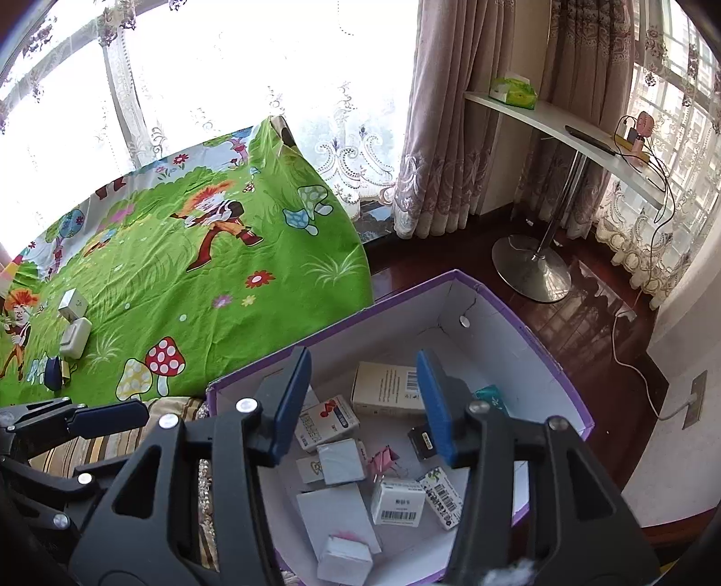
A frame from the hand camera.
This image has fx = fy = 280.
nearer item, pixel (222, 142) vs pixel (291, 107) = Pixel (222, 142).
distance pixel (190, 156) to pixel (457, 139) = 0.81 m.
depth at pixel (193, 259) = 0.34 m.
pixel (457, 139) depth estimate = 0.81 m.
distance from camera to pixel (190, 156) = 0.54 m.
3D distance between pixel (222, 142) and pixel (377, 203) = 0.74 m.
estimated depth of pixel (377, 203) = 1.19 m.
